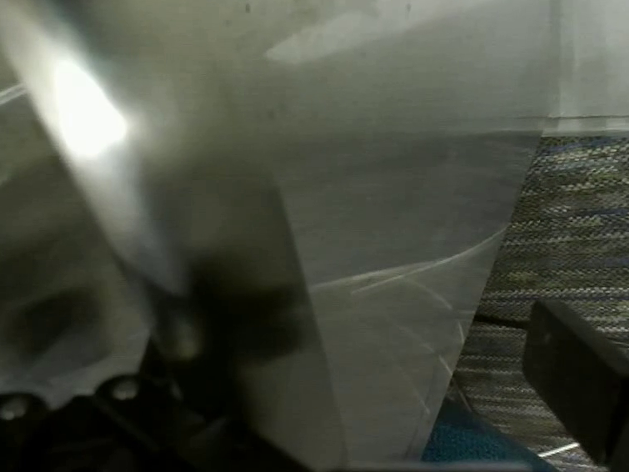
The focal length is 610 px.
camera-nearest of point (133, 165) and point (13, 244) = Point (133, 165)
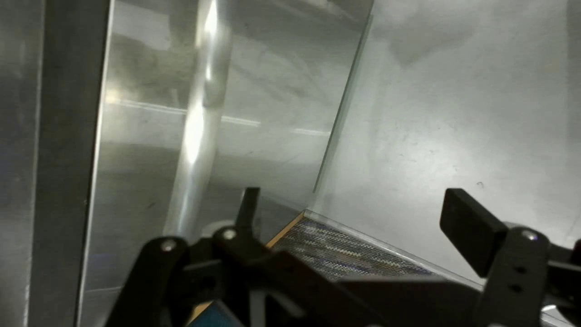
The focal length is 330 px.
camera-nearest of point (147, 217) and point (28, 275) = Point (28, 275)
